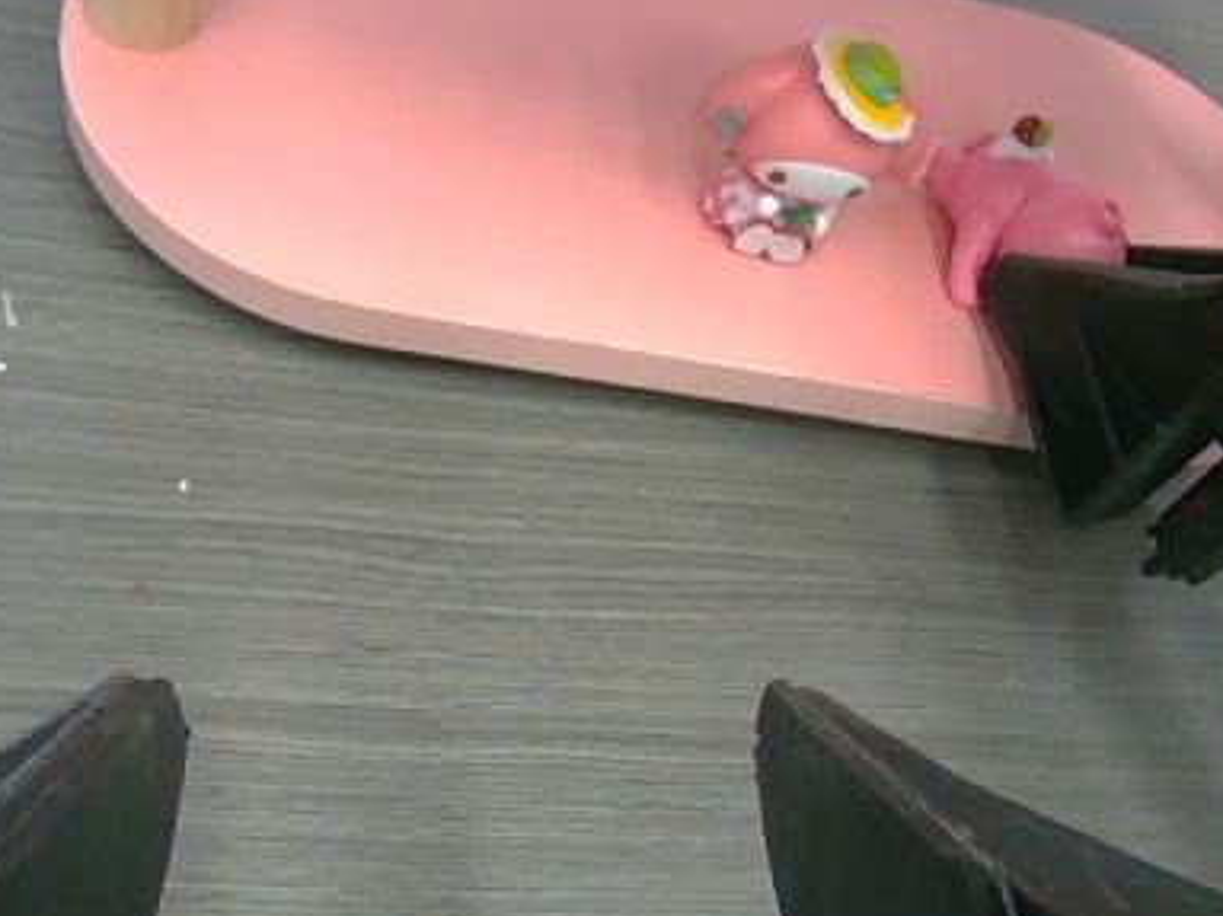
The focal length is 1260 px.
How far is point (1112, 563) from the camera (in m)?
0.35
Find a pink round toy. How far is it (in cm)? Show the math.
Position in the image: (815, 116)
Edge pixels: (706, 218), (886, 51)
Apparent span = √((886 − 706)² + (218 − 51)²) = 246 px
Real span ≈ 6.1 cm
Depth = focal length × real span ÷ apparent span = 1260 × 6.1 ÷ 246 = 31.2 cm
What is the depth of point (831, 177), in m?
0.30
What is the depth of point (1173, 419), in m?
0.28
